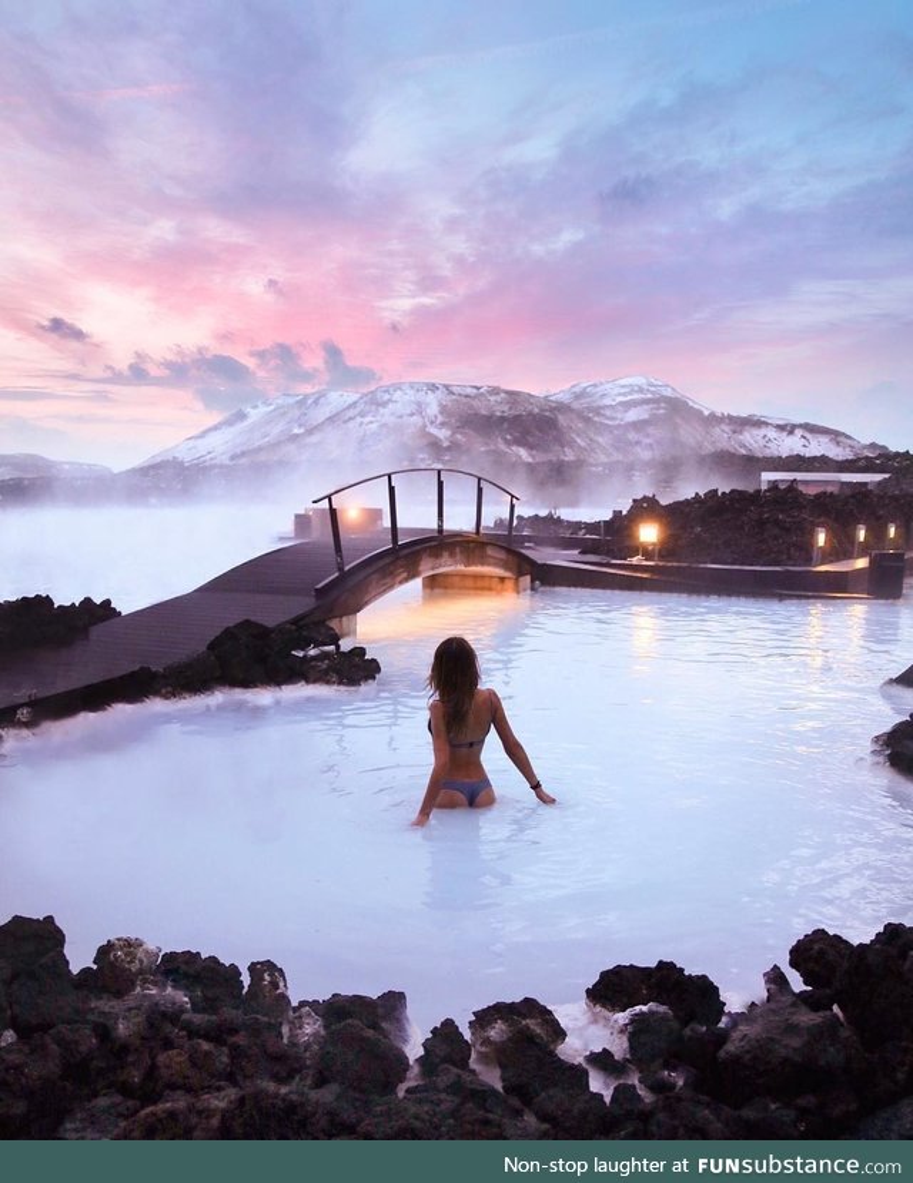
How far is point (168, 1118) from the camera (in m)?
2.020
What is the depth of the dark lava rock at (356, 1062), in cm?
237.3
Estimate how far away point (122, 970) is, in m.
2.852
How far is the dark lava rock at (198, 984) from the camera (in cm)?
285.7
